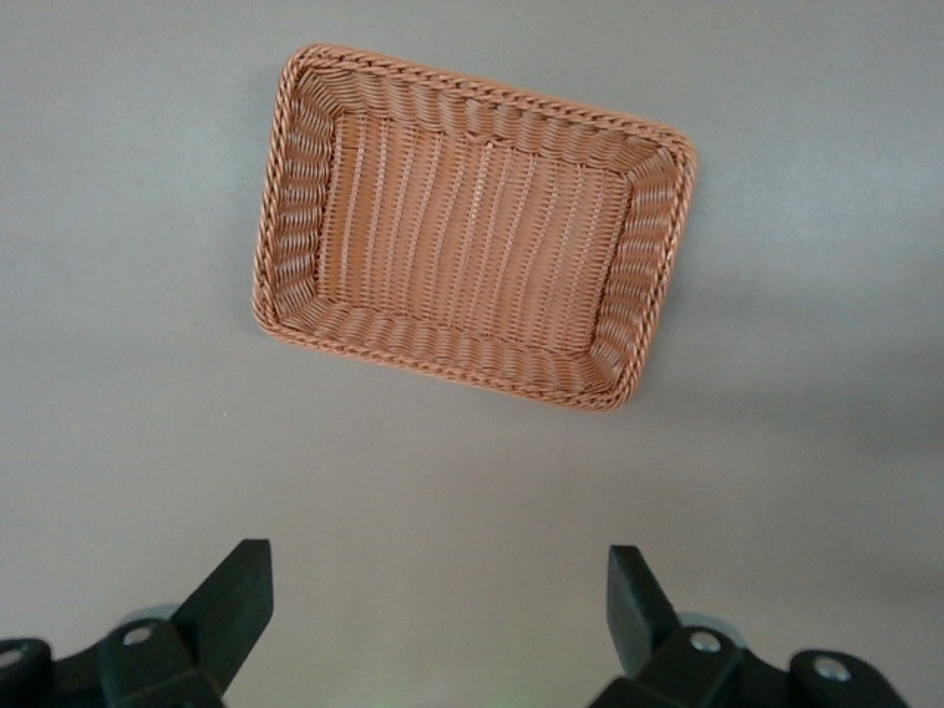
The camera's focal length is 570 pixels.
1. Give me the width of the brown basket located at (477, 232), please. Measure in cm. Round it. Leave out the unit.
34
